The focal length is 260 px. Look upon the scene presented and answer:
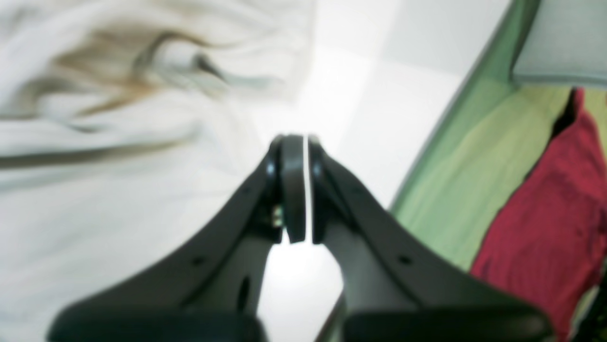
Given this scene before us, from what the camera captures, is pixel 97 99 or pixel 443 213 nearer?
pixel 97 99

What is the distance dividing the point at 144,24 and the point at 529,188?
490mm

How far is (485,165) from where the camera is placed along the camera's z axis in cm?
32.2

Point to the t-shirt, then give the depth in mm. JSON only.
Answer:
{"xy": [96, 166], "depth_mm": 161}

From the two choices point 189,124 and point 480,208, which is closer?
point 189,124

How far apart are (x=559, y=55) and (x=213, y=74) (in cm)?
34.1

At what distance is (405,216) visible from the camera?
0.29 m

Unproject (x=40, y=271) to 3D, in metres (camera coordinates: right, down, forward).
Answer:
(-0.169, 0.064, 0.164)

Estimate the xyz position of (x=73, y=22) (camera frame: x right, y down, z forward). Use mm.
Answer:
(-125, -81, 139)

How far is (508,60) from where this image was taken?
0.937 ft

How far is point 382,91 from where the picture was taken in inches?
9.20

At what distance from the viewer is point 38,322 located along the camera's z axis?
0.17m

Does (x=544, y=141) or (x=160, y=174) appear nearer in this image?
(x=160, y=174)

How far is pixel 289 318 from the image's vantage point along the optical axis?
10.47 inches

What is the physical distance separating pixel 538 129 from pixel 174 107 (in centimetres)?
43.4

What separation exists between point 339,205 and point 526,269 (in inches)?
21.43

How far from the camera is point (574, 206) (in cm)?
45.0

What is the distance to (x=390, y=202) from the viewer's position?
280mm
